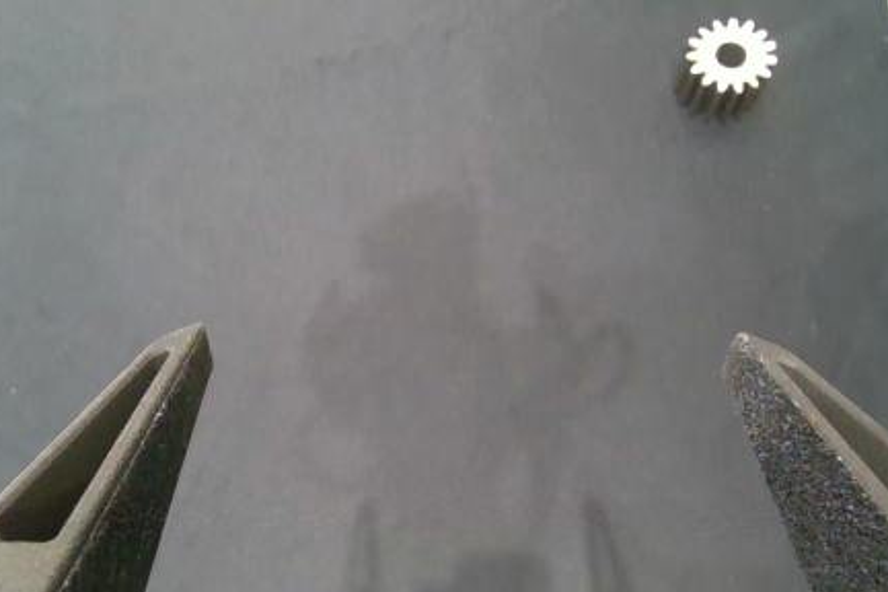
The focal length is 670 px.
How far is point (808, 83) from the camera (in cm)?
35.1
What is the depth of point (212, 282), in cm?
36.3
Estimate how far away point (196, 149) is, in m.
0.382
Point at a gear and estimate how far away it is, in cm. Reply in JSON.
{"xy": [730, 58], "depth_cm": 33.8}
